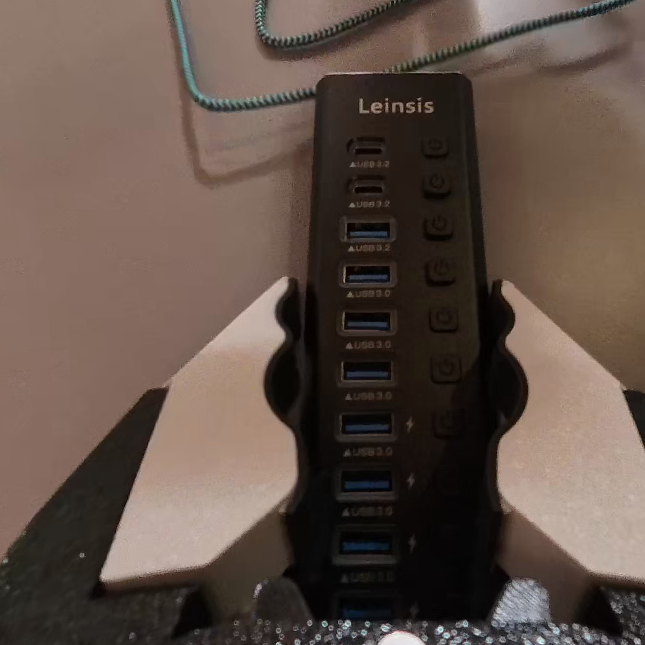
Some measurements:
Q: How far is the beige table @ (11,69) from where the picture was taken? Tell me briefly.
A: It's roughly 205 millimetres from the lens.
Q: What is the distance between the black USB hub @ (394,316) and pixel (159,13), measured point to point? Tell me briefly.
A: It comes to 167 millimetres.
Q: How much distance separates the camera from pixel (444,534)? Tell me briefly.
A: That's 107 millimetres.
Q: Which has the larger depth value, pixel (159,13) or the black USB hub @ (394,316)? Tell me briefly.
A: Pixel (159,13) is further.
Q: Pixel (263,391) is how far from the camera? Tell me briefly.
A: The depth is 93 millimetres.
Q: Between pixel (526,437) and pixel (59,451), which is at greater depth? Tell me briefly.
A: Probably pixel (59,451).
Q: what is distance of pixel (488,436) to the camera
Tell me briefly.
A: Close to 114 millimetres.
